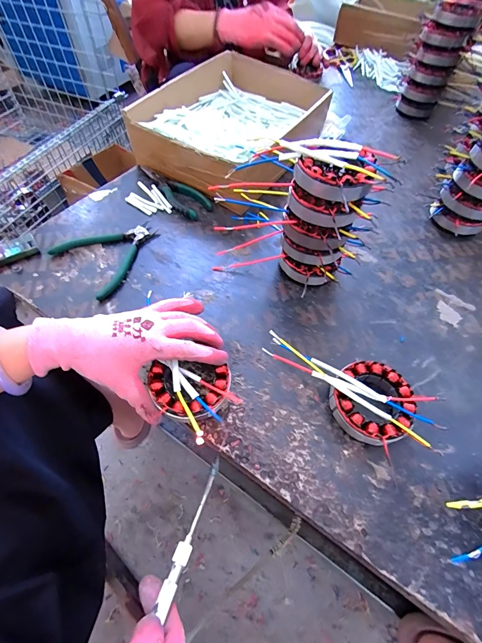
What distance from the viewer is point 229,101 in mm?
627

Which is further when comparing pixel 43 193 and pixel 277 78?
pixel 43 193

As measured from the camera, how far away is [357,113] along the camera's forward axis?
0.737 metres

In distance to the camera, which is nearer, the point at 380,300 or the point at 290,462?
the point at 290,462

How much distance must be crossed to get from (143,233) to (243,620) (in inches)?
31.68

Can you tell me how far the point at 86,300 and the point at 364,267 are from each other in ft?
1.303

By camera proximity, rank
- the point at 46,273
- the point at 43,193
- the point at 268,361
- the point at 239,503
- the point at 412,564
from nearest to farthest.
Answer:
the point at 412,564, the point at 268,361, the point at 46,273, the point at 239,503, the point at 43,193

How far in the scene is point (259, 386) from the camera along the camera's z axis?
0.365 metres

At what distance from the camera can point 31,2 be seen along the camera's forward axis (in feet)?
3.121

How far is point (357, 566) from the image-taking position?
598 millimetres

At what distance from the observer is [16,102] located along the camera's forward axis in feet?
4.370

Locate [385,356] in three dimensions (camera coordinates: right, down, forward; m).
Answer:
(0.183, 0.045, 0.394)

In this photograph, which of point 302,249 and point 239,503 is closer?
point 302,249

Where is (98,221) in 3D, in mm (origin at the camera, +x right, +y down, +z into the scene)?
(-224, -156, 488)

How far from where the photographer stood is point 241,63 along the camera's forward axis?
628mm

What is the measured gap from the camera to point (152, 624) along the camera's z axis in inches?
8.39

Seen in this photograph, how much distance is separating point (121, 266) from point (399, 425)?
39.6 cm

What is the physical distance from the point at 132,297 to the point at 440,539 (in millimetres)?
427

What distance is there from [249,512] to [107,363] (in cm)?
65.6

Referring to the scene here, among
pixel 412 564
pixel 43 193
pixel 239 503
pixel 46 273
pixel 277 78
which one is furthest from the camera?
pixel 43 193

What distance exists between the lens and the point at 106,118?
106.7 centimetres

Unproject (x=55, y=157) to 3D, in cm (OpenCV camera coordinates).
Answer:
(-55.6, -49.1, 93.3)

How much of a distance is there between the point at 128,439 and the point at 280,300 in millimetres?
488
